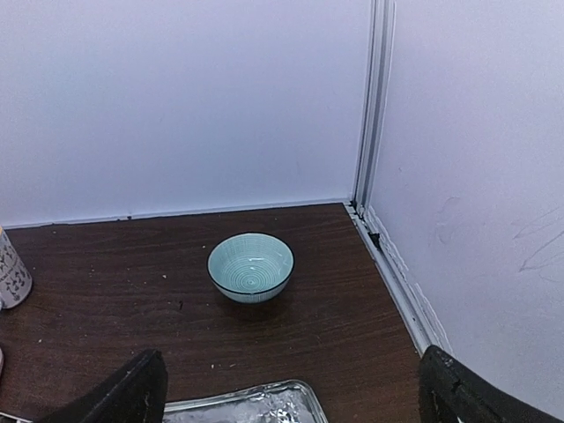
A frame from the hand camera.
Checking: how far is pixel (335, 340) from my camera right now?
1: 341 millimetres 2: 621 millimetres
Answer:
1: 341 millimetres
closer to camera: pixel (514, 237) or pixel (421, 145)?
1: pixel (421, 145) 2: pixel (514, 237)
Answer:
2: pixel (514, 237)
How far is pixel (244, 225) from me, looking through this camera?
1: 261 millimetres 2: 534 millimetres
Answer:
2: 534 millimetres
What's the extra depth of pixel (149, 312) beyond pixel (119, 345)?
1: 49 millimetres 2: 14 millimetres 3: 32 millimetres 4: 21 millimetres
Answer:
1: 49 millimetres
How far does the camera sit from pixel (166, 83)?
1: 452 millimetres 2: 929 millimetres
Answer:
1: 452 millimetres
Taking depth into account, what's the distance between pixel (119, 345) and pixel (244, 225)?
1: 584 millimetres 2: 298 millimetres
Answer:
2: 298 millimetres
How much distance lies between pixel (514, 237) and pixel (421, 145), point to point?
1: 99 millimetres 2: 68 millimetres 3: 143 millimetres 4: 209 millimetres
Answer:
4: 209 millimetres
